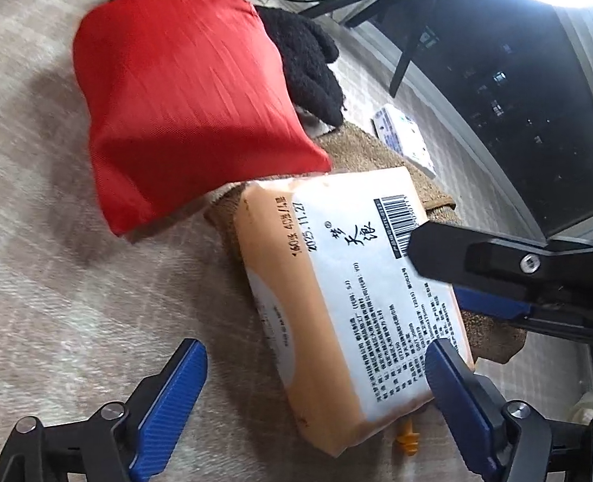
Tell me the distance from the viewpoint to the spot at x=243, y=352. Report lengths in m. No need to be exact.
The spot at x=243, y=352 sits about 0.14 meters away.
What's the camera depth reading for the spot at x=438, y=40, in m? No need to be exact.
Estimated at 0.45 meters.
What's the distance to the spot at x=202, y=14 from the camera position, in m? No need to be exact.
I'd say 0.13 meters.
